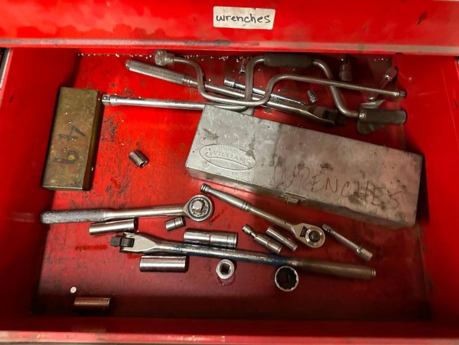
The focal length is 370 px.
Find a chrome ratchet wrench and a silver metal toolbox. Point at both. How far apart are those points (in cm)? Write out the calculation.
Chrome ratchet wrench: pixel (187, 209), depth ≈ 54.5 cm
Silver metal toolbox: pixel (306, 166), depth ≈ 53.0 cm
Difference across the image ≈ 18.2 cm
Depth difference = 54.5 − 53.0 = 1.5 cm
Distance = √(difference across the image² + depth difference²) = √(18.2² + 1.5²) = 18.3 cm
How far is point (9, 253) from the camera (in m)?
0.493
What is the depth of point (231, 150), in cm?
53.6
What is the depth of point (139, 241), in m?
0.531
